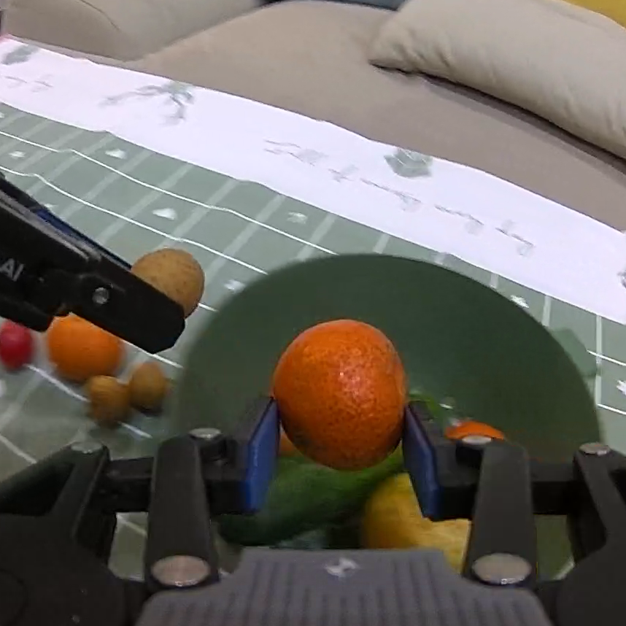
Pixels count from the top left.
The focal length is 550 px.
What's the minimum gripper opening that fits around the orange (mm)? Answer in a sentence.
To fit around the orange, the fingers should spread 36 millimetres.
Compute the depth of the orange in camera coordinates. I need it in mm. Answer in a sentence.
The camera is separated from the orange by 131 millimetres.
